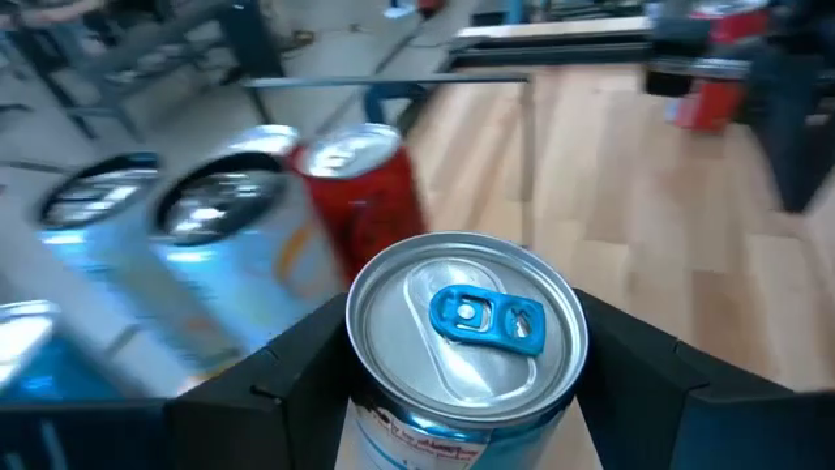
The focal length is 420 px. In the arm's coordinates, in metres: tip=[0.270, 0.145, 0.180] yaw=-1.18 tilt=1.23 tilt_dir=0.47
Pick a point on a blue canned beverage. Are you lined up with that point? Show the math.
Blue canned beverage: pixel (466, 332)
Where the gripper would land, going straight down: (459, 312)
Gap right in the picture ≈ 0.003 m
Gap up in the picture ≈ -0.021 m
Picture right, in the arm's axes = (cos(yaw), sin(yaw)) = (cos(-1.18), sin(-1.18)) = (0.381, -0.925)
Picture up, in the arm's axes = (-sin(yaw), cos(yaw)) = (0.925, 0.381)
Move = gap right * picture right + gap up * picture up = 0.003 * (0.381, -0.925) + (-0.021) * (0.925, 0.381) = (-0.018, -0.011) m
Target = tip + move = (0.270, 0.145) + (-0.018, -0.011) = (0.252, 0.134) m
Length of the move = sqrt((-0.018)^2 + (-0.011)^2) = 0.021 m
Lined up (within 0.02 m)? 0.021 >= 0.02, so no
